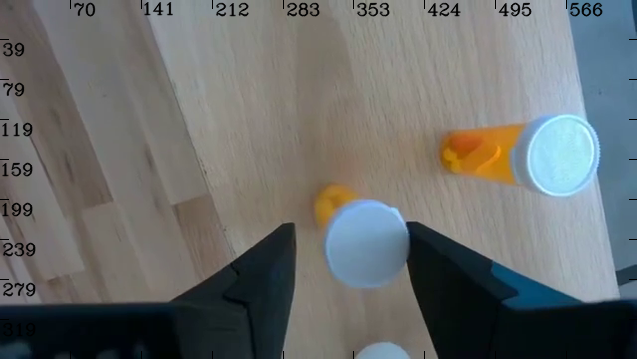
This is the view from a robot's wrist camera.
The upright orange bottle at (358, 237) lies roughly 1.8 centimetres from the fingertips.
